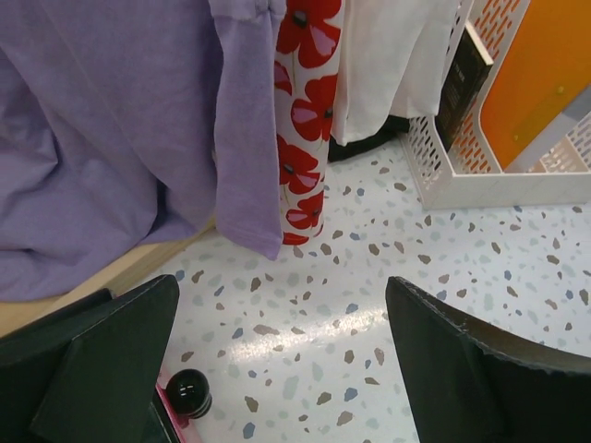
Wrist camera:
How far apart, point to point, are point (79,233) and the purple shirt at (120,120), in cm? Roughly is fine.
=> About 20 centimetres
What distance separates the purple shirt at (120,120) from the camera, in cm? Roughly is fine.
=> About 27 centimetres
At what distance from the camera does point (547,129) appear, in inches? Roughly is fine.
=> About 18 inches
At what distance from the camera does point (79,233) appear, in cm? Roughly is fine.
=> About 41 centimetres
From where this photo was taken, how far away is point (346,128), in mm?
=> About 272 millimetres
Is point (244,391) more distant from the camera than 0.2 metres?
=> Yes
